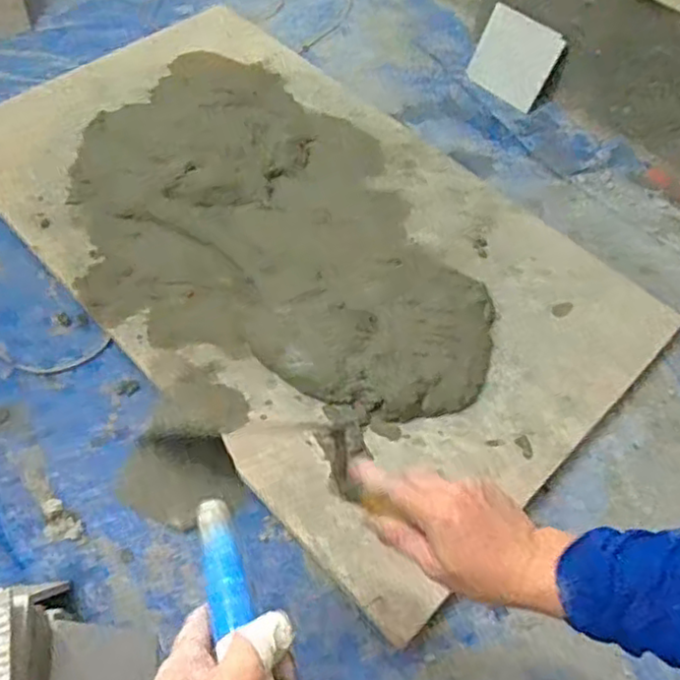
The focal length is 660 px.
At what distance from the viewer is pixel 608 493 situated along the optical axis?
2.929 ft

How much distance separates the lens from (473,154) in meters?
1.243

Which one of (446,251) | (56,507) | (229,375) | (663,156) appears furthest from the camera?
(663,156)

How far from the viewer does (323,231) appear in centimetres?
108.0

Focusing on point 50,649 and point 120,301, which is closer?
point 50,649

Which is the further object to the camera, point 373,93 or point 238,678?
point 373,93

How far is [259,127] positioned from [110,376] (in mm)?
489

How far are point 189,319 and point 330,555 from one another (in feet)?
1.256

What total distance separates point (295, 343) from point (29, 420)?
0.376 meters

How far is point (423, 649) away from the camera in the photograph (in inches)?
30.69

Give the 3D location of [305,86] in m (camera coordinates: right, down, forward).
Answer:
(-0.072, -0.520, 1.296)

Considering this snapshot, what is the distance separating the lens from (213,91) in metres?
1.167

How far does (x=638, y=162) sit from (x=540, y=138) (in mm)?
186

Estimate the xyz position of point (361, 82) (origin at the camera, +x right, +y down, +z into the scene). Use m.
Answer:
(0.044, -0.557, 1.370)

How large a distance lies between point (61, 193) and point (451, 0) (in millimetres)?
1028

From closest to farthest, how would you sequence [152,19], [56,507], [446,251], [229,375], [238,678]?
[238,678]
[56,507]
[229,375]
[446,251]
[152,19]

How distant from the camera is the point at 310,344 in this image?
2.999 ft

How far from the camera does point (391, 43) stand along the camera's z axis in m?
1.456

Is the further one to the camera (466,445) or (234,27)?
(234,27)

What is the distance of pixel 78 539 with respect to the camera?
80.7cm

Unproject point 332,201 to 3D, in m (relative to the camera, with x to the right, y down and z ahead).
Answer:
(-0.016, -0.245, 1.123)

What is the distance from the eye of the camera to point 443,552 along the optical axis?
511mm

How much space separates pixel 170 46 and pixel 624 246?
3.144ft
